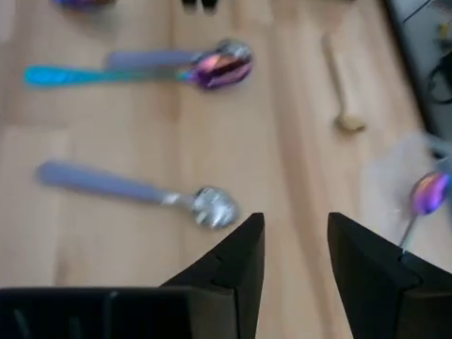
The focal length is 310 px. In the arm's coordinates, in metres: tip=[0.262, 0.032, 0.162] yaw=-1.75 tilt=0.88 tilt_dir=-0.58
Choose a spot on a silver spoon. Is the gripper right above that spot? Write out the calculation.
Silver spoon: pixel (212, 206)
Going straight down, the gripper lands at: (192, 272)
Error right in the image ≈ 0.011 m
Error up in the image ≈ 0.058 m
Image right, in the arm's axes = (cos(yaw), sin(yaw)) = (cos(-1.75), sin(-1.75)) = (-0.178, -0.984)
Image up, in the arm's axes = (-sin(yaw), cos(yaw)) = (0.984, -0.178)
Move = error right · image right + error up · image up = 0.011 · (-0.178, -0.984) + 0.058 · (0.984, -0.178) = (0.055, -0.021) m
Goal = tip + move = (0.262, 0.032) + (0.055, -0.021) = (0.317, 0.011) m
Distance to move = √(0.055² + (-0.021)²) = 0.059 m
Lined up (within 0.02 m)? 0.059 ≥ 0.02, so no
